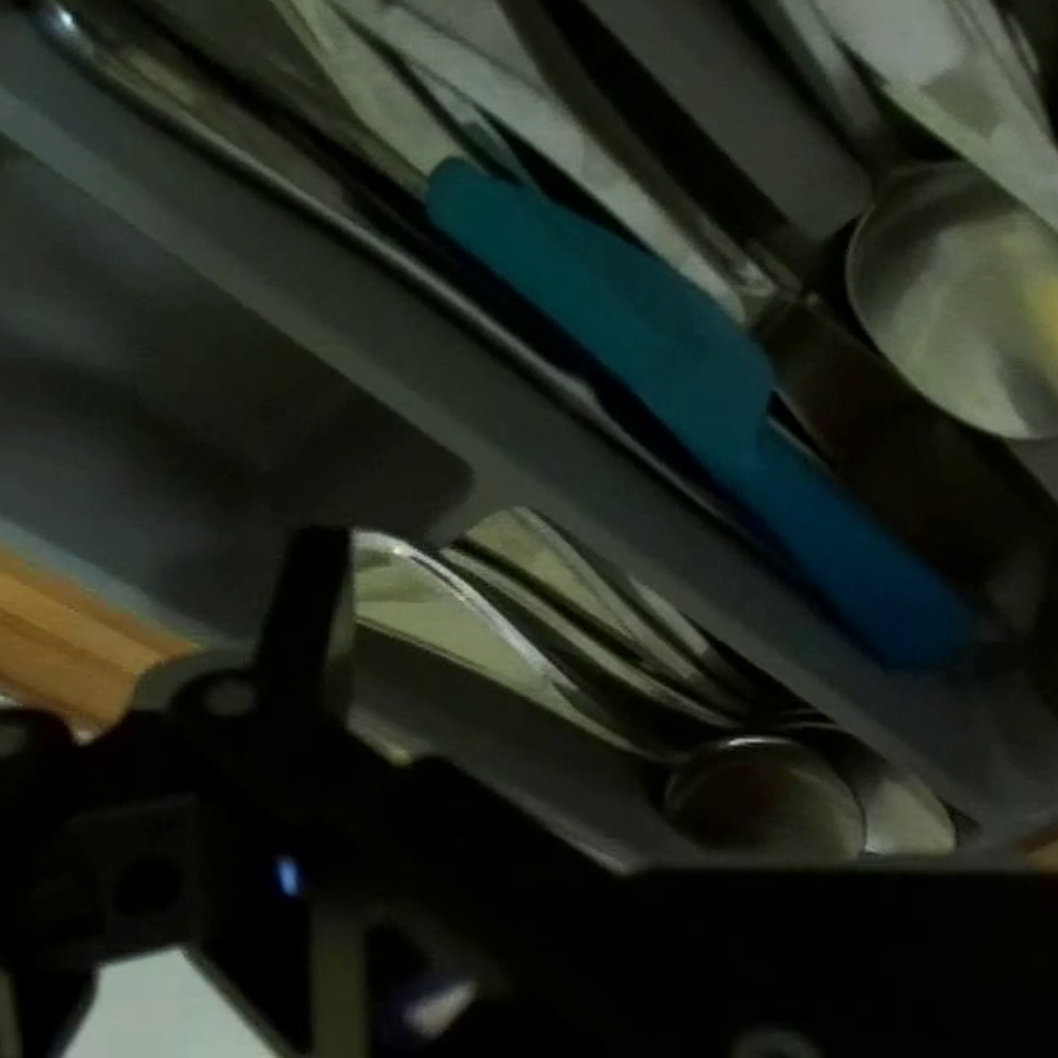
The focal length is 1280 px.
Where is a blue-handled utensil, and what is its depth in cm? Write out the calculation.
Position in the image: (643, 322)
Edge pixels: (674, 437), (761, 349)
Size in the image = √((761 − 674)² + (437 − 349)²) = 124 px
Physical size ≈ 2.2 cm
Depth = focal length × physical size / size in the image = 1280 × 2.2 / 124 = 22.7 cm
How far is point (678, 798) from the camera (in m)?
0.301
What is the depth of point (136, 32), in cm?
18.0
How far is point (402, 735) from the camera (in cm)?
25.6
